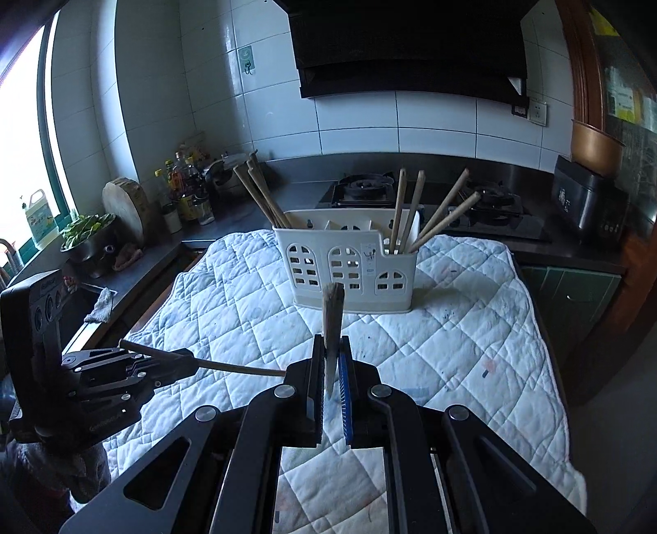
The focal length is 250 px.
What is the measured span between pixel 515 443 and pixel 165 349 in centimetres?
53.2

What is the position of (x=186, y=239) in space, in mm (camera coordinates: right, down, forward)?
(-488, -138, 772)

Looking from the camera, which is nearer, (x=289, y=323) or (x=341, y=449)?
(x=341, y=449)

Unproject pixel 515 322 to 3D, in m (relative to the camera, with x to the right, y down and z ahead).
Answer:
(0.296, 0.068, 0.314)

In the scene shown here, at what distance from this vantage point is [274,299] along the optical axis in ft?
1.417

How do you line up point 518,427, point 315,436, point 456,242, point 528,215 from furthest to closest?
1. point 528,215
2. point 456,242
3. point 518,427
4. point 315,436

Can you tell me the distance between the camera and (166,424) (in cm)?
24.9

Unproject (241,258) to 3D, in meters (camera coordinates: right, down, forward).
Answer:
(-0.200, -0.050, 0.562)

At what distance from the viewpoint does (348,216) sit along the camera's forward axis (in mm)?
356

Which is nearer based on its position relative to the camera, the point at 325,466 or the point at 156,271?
the point at 325,466

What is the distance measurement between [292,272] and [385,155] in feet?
2.552

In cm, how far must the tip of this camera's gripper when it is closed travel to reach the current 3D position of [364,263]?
21.2

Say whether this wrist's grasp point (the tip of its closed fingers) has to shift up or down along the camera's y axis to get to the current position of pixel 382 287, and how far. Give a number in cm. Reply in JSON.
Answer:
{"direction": "up", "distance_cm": 2.5}

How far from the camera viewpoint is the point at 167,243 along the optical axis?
0.776 metres

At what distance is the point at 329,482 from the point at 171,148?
1289 mm

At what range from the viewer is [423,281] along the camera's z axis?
422 millimetres

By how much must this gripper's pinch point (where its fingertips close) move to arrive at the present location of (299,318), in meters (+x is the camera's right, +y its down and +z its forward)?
(-0.045, 0.025, 0.260)

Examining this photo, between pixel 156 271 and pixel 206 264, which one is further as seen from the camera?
pixel 156 271

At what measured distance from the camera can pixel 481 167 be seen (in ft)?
2.672

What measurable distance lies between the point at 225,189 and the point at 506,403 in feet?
3.626

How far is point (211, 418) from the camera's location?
6.4 cm

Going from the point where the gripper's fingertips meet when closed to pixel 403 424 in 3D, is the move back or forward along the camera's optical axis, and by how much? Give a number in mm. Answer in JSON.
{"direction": "back", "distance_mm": 66}

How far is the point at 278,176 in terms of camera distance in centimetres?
106.9

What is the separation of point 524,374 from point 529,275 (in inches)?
16.26

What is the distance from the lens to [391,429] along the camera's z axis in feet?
0.203

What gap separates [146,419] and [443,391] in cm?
40.5

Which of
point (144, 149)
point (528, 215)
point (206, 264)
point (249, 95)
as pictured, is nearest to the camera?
point (206, 264)
